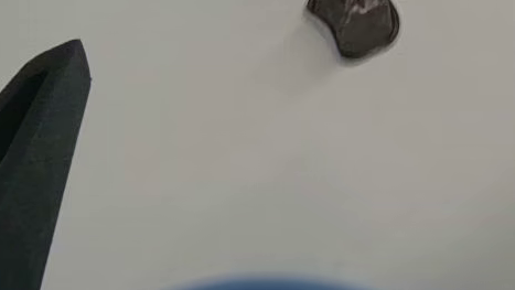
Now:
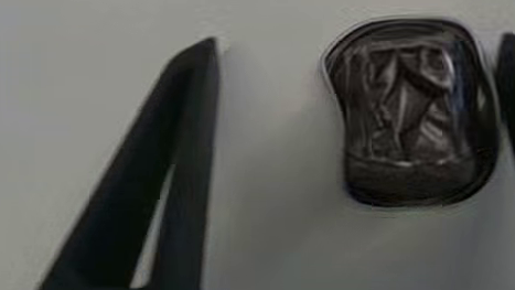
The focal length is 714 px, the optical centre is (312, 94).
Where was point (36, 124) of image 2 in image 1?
[160, 42]
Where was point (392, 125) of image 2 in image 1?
[337, 21]
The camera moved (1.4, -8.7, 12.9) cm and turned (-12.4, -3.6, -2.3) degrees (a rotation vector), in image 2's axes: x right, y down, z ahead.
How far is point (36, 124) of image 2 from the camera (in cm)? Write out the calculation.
In image 1: (160, 42)
Lens distortion: small
Without the rotation = (160, 42) rotated by (12.4, 3.6, 2.3) degrees = (207, -122)
Shift in y = -122 − 124 = -246 px
Pixels from centre = -122 − 94 = -216 px
Depth = (focal length × move down − pixels from centre × move ahead) / shift = (714 × (-8.7) − (-216) × 12.9) / (-246) = (-6211.8 − (-2786.4)) / (-246) = -3425.4 / (-246) = 13.9 cm
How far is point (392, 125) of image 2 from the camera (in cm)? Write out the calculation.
In image 1: (337, 21)
Lens distortion: small
Without the rotation = (337, 21) rotated by (12.4, 3.6, 2.3) degrees = (391, -140)
Shift in y = -140 − 125 = -265 px
Pixels from centre = -140 − 94 = -234 px
Depth = (focal length × move down − pixels from centre × move ahead) / shift = (714 × (-8.7) − (-234) × 12.9) / (-265) = (-6211.8 − (-3018.6)) / (-265) = -3193.2 / (-265) = 12.0 cm
